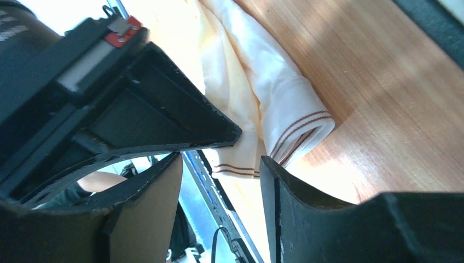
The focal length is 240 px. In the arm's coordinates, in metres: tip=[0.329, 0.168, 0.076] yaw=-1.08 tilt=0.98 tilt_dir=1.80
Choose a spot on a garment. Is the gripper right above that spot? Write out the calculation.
Garment: at (213, 39)
Where the gripper would land: (260, 139)
Offset right in the picture: about -0.078 m
Offset up in the picture: about 0.046 m
Picture right, in the arm's axes = (cos(yaw), sin(yaw)) = (cos(-1.08), sin(-1.08)) = (0.471, -0.882)
Picture up, in the arm's axes = (-sin(yaw), cos(yaw)) = (0.882, 0.471)
Move = offset right * picture right + offset up * picture up = -0.078 * (0.471, -0.882) + 0.046 * (0.882, 0.471) = (0.004, 0.090) m
Goal = tip + move = (0.329, 0.168) + (0.004, 0.090) = (0.333, 0.258) m
Distance to move = sqrt(0.004^2 + 0.090^2) = 0.090 m
Lined up (within 0.02 m)? 0.090 >= 0.02, so no
